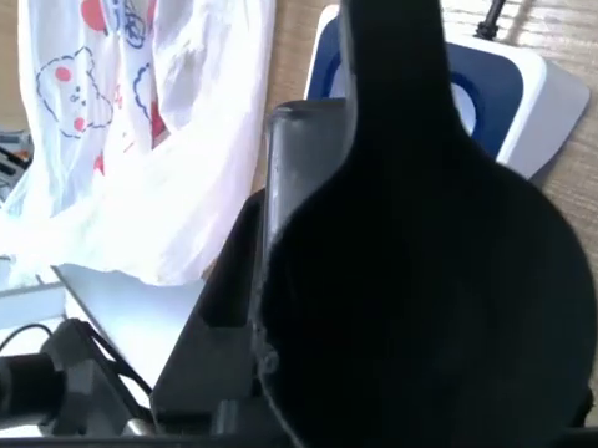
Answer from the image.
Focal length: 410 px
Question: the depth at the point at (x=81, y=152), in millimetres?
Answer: Approx. 352 millimetres.

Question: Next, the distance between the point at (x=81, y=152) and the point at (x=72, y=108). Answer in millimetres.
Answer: Approx. 37 millimetres.

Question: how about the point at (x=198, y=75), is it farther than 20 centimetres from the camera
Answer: Yes.

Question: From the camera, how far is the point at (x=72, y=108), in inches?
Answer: Approx. 13.5 inches.

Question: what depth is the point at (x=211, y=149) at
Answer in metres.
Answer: Approx. 0.249 metres.

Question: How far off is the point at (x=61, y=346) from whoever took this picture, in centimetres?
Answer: Approx. 52.7 centimetres.

